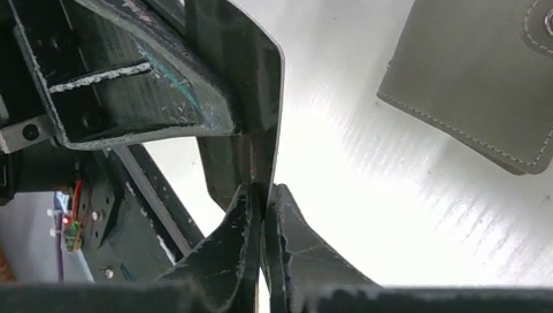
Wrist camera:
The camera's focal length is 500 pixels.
**Which of the spot at (465, 59) and the spot at (268, 138) is at the front, depth-wise?**
the spot at (268, 138)

**The spot at (143, 176) — depth in millimetres?**
419 millimetres

**Which of the spot at (153, 257) and the spot at (390, 52) is the camera farther from?**
the spot at (153, 257)

**What is the distance between the camera and the spot at (216, 185) in millimetres?**
172 millimetres

